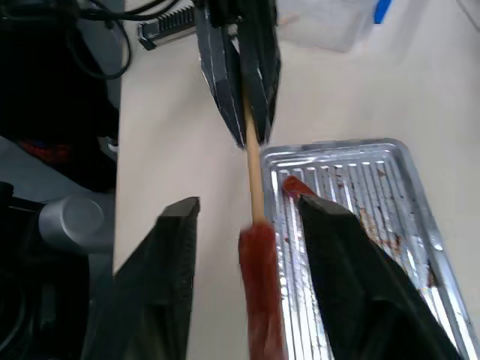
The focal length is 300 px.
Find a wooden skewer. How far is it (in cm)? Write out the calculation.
Position in the image: (252, 142)
Edges: (248, 101), (259, 221)
Apparent size = sqrt((259 - 248)**2 + (221 - 101)**2) = 121 px
Actual size ~ 4.7 cm
Distance from the camera = focal length * actual size / apparent size = 300 * 4.7 / 121 = 11.7 cm
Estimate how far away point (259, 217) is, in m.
0.113
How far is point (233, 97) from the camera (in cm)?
11.6
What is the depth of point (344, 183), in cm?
26.5
